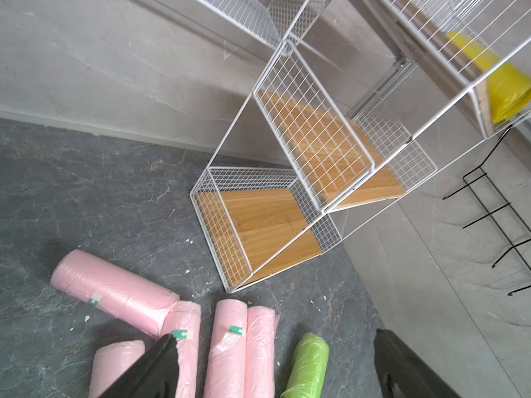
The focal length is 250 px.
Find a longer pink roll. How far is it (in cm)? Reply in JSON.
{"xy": [260, 389], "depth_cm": 33.1}
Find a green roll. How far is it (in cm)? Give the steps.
Position in the image: (304, 389)
Edges: (288, 382), (321, 390)
Size in the image = √((321 − 288)² + (390 − 382)²) = 34 px
True size ≈ 5.1 cm
Depth = focal length × true size ÷ size in the image = 250 × 5.1 ÷ 34 = 37.5 cm
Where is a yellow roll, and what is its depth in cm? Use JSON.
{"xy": [513, 87], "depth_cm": 28.8}
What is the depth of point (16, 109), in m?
0.373
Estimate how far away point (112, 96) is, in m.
0.422
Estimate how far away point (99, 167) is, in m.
0.400
